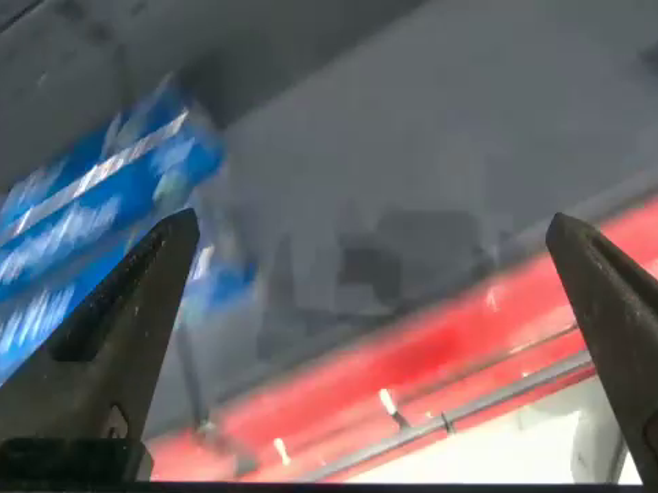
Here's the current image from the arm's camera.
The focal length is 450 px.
The segment joining point column 235, row 222 and the blue boxes located at column 62, row 218 has a length of 3.6 inches.
Depth comparison of the blue boxes located at column 62, row 218 and point column 606, row 117: the farther is the blue boxes located at column 62, row 218.
Straight-line distance, point column 220, row 58 to point column 596, row 162: 9.2 inches.
The estimated depth of point column 314, row 111 from the camera is 10.0 inches.
Point column 606, row 117 and point column 314, row 111 are 5.7 inches apart.
From the lens, point column 235, row 222 is about 9.8 inches away.
Along the camera's viewing axis, point column 388, row 174 is 8.8 inches out.
Looking through the camera, point column 220, row 58 is about 11.8 inches away.
